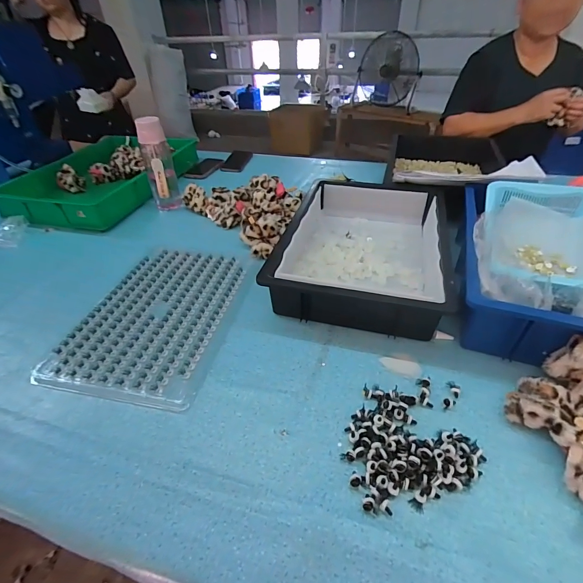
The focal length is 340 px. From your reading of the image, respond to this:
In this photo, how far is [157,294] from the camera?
0.665 meters

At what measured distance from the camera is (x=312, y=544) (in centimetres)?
34.5

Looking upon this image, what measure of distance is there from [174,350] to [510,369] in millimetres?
517

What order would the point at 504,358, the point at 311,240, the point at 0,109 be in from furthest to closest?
the point at 0,109 → the point at 311,240 → the point at 504,358

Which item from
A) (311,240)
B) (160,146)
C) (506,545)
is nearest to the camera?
(506,545)

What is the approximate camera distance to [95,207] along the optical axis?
2.828 ft

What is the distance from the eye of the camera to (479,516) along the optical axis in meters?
0.360

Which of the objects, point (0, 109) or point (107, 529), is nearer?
point (107, 529)

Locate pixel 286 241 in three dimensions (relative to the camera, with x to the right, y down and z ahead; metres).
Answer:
(-0.009, -0.094, 0.630)

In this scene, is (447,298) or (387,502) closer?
(387,502)

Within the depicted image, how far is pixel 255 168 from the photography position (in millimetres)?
1173

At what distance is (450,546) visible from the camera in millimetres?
340

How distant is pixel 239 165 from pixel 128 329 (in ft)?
2.625

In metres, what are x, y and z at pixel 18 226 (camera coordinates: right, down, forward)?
(-0.722, -0.173, 0.891)

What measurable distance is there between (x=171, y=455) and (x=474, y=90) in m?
1.458

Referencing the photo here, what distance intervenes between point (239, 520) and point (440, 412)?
0.929ft

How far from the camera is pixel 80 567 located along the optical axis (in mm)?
955

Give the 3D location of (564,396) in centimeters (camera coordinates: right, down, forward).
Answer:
(35.2, 13.6, 43.4)

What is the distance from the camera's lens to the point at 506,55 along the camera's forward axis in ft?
3.736

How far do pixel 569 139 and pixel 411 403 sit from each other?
8.310 feet

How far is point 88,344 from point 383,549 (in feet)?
1.713

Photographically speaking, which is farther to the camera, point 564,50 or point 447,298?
point 564,50

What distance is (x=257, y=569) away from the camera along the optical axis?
0.332 meters
